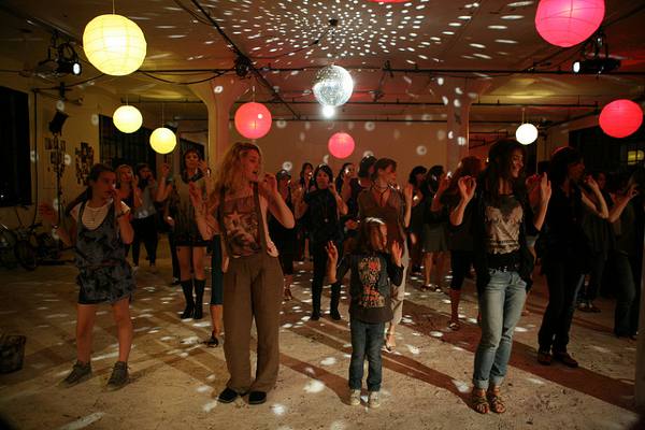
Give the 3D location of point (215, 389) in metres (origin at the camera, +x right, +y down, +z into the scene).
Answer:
(-0.68, 1.11, 2.83)

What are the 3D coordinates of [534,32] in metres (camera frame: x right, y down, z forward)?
(2.84, -2.44, 5.96)

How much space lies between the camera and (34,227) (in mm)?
7605

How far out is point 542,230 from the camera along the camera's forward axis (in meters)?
3.20

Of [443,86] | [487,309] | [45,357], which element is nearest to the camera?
[487,309]

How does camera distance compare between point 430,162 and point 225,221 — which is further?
point 430,162

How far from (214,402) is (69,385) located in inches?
39.3

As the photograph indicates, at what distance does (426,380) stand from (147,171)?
5319mm

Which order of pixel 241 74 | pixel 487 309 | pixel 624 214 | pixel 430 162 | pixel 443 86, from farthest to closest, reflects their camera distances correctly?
pixel 430 162, pixel 443 86, pixel 241 74, pixel 624 214, pixel 487 309

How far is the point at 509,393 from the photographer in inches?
110

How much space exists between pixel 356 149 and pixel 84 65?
7.70m

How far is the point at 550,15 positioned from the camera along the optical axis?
3.24 metres

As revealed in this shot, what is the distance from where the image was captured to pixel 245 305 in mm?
2600

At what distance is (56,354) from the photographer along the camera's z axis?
11.3ft

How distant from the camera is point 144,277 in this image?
6203 millimetres

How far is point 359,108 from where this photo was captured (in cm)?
1246

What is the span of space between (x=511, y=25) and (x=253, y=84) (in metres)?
4.92

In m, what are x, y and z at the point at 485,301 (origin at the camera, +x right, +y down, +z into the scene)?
(0.91, 0.48, 2.48)

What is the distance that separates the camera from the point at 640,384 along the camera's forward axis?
8.67ft

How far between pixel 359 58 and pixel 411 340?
5111 mm

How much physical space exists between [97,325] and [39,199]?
5.61m
